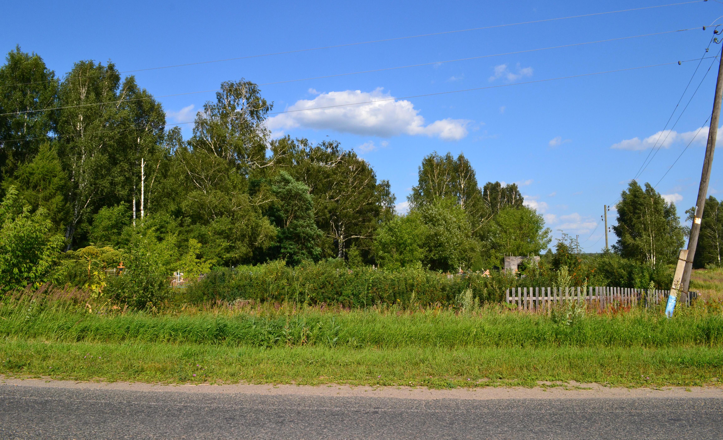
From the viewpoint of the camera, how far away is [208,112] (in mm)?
44344

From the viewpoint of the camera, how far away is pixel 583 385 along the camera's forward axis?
6.15m

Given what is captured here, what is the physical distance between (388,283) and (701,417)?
8.72m

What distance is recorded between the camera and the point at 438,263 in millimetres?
46750

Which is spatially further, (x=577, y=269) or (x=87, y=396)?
(x=577, y=269)

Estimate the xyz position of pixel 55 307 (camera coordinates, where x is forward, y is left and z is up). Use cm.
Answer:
(1035, 698, -201)

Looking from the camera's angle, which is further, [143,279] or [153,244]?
[153,244]

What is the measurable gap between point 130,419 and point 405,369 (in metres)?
3.65

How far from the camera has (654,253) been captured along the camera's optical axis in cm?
4972

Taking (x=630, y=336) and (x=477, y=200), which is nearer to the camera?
(x=630, y=336)

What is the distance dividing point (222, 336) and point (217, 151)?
36.6 m

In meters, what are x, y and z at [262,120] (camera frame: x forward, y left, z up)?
(45.69, 9.97, 9.99)

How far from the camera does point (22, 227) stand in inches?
462

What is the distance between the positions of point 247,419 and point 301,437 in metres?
0.78

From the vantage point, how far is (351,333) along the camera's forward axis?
862 cm

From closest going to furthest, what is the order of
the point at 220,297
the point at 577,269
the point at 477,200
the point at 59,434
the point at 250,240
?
the point at 59,434
the point at 220,297
the point at 577,269
the point at 250,240
the point at 477,200

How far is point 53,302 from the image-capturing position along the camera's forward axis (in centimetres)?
1055

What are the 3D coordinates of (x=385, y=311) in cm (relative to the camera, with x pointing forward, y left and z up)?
(1139, -59, -230)

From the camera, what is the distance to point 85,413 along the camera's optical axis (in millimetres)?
5016

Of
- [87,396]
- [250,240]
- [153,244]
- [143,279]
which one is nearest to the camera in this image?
[87,396]

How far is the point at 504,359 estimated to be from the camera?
7184 millimetres

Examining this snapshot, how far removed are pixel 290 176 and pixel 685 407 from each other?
42.6 metres

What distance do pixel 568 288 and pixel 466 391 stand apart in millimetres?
9284
